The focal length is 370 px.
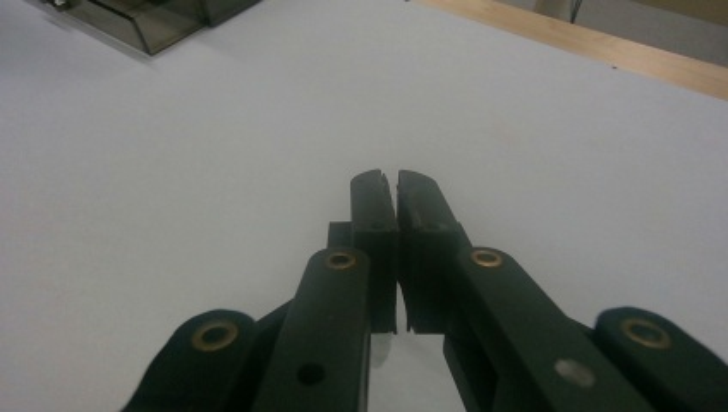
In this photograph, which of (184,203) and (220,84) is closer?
(184,203)

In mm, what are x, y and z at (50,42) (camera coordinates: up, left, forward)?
(141, 269, 319)

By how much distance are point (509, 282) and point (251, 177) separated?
0.629 feet

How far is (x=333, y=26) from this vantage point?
343 mm

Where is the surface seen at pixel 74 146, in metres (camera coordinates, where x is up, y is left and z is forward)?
(0.039, 0.189, 0.242)

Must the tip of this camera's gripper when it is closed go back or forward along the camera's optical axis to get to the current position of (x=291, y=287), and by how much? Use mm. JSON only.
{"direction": "forward", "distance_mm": 76}

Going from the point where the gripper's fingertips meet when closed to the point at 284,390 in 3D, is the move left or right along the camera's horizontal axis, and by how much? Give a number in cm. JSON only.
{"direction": "left", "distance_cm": 1.9}

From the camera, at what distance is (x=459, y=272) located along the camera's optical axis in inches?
2.81

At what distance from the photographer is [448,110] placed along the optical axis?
27.3 cm

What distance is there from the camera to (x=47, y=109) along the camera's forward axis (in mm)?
265

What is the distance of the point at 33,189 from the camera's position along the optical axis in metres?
0.220

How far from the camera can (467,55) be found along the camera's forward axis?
0.318 metres

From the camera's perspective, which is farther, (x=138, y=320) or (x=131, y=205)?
(x=131, y=205)

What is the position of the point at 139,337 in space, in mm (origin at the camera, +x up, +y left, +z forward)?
(-61, 103, 170)

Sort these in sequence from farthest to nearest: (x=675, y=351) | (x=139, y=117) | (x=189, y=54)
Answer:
(x=189, y=54)
(x=139, y=117)
(x=675, y=351)

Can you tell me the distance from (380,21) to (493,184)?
210 millimetres

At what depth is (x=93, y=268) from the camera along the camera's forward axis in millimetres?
190

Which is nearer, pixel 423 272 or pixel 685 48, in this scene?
pixel 423 272

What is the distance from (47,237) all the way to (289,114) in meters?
0.159

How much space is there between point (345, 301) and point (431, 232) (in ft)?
0.084

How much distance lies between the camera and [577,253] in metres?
0.204

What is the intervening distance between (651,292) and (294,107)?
0.802 feet

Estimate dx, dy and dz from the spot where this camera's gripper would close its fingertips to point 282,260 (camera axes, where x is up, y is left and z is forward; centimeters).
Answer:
(-2.2, 5.2, 8.5)

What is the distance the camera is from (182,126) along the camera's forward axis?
0.257 meters

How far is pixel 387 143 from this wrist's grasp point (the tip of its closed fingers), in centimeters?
14.7

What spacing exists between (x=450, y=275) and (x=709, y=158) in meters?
0.282

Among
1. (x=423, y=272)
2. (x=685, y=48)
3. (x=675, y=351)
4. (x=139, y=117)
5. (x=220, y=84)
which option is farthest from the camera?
(x=685, y=48)
